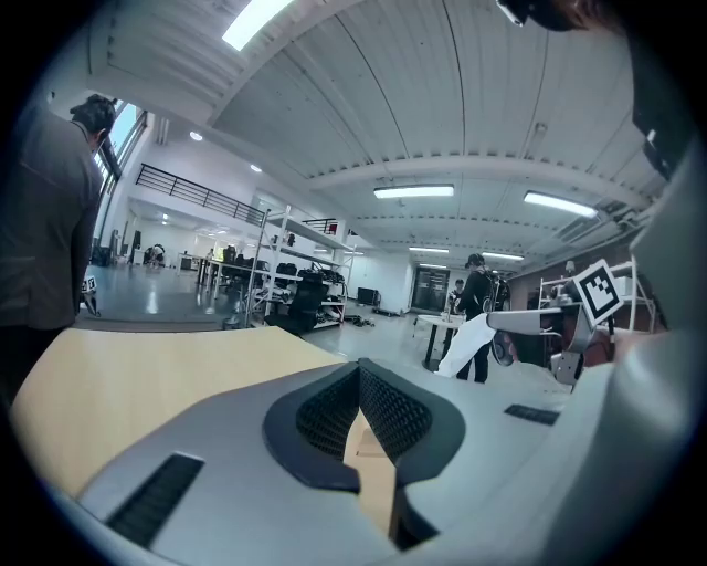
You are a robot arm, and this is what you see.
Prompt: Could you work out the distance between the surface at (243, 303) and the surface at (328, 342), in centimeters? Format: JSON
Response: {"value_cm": 157.6}

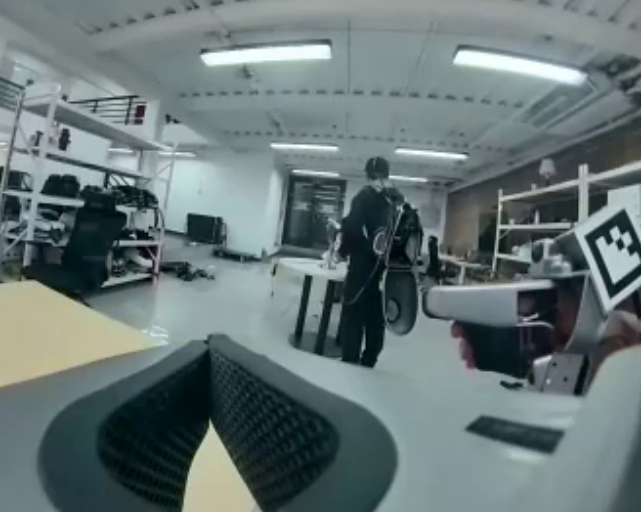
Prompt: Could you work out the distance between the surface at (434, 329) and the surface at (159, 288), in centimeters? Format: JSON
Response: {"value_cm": 355.3}

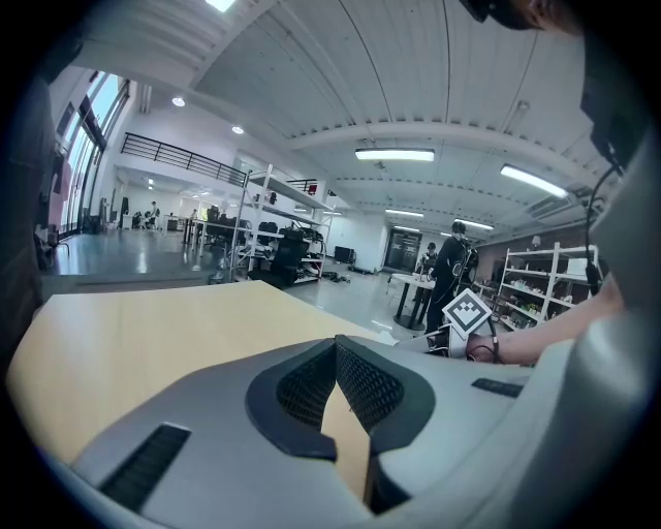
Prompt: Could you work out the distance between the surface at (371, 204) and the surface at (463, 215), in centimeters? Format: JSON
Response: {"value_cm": 302.9}

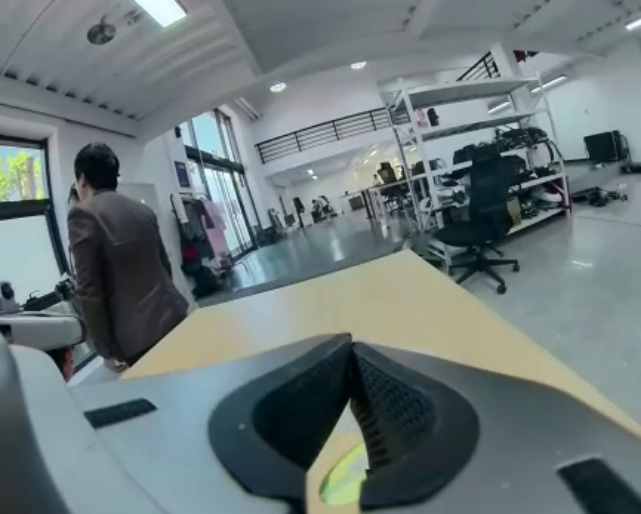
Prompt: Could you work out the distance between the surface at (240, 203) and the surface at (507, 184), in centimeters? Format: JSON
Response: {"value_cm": 501.5}

